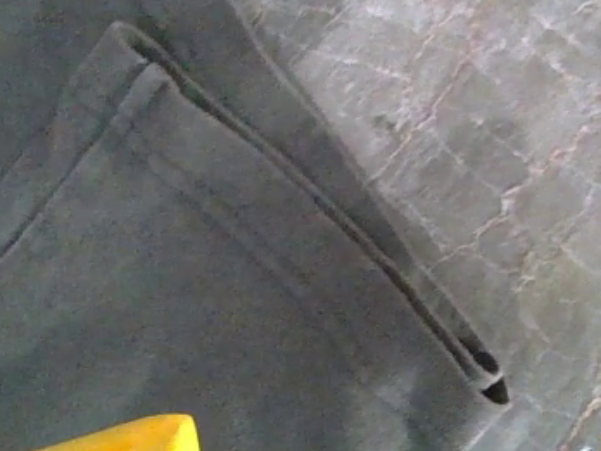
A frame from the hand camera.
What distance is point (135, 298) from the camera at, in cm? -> About 20.7 centimetres from the camera.
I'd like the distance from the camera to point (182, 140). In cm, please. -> Roughly 19.8 centimetres from the viewpoint.
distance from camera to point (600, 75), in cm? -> Estimated at 16.8 centimetres.
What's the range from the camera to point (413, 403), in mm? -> That's 174 millimetres.
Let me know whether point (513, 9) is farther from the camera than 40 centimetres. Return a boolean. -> false
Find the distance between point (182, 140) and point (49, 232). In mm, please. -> Roughly 49 millimetres.
